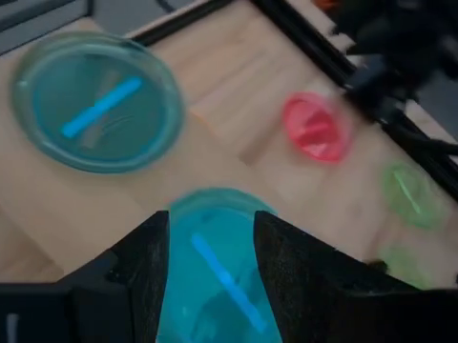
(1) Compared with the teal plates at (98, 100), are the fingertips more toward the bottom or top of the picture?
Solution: bottom
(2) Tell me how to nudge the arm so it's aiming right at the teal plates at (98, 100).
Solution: left: 9.7 centimetres / up: 2.1 centimetres
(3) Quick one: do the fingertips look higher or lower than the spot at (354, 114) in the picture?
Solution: lower
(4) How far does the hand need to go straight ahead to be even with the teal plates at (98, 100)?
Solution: about 20.5 centimetres
